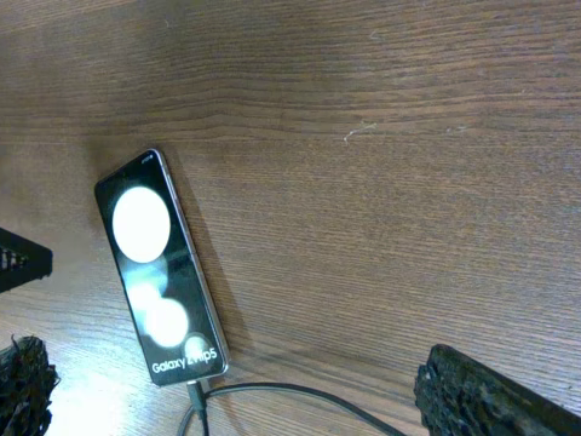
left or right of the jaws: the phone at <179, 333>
left

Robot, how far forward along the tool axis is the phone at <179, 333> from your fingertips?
14.4 cm

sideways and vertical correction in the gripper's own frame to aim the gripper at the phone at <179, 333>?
left: 4.3 cm, down: 11.7 cm

